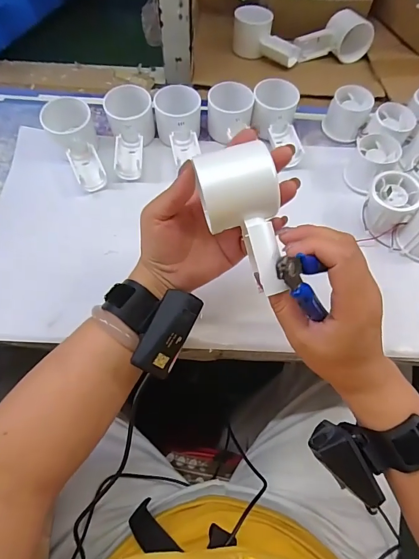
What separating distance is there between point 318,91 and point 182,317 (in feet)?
1.464

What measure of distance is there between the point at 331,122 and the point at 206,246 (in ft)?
1.010

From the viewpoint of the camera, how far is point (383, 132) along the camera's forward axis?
453 millimetres

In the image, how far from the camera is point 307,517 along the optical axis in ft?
1.361

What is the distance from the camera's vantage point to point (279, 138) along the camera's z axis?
1.599ft

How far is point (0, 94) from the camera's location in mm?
540

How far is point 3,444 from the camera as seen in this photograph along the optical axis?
0.264 metres

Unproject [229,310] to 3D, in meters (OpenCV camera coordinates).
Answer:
(0.021, 0.032, 0.375)

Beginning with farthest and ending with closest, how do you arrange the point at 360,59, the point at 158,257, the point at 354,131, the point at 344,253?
the point at 360,59 > the point at 354,131 > the point at 158,257 > the point at 344,253

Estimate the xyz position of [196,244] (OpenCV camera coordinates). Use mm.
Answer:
(-12, -31, 324)

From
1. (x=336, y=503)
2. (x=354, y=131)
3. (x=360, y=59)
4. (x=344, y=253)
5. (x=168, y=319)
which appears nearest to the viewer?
(x=344, y=253)

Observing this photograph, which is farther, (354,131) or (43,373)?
(354,131)

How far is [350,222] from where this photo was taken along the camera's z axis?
43.6 centimetres

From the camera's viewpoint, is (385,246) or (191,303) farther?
(385,246)

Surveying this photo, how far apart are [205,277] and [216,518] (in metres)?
0.236

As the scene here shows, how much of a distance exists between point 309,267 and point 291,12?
20.78 inches

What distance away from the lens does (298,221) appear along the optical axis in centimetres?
45.0

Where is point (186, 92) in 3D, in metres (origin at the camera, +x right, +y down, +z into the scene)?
(-0.029, -0.240, 0.463)

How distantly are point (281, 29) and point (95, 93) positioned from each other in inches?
12.37

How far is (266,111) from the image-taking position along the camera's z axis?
471 millimetres

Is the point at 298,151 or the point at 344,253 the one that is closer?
the point at 344,253

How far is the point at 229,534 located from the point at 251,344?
16.6cm

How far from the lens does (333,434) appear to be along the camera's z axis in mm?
288
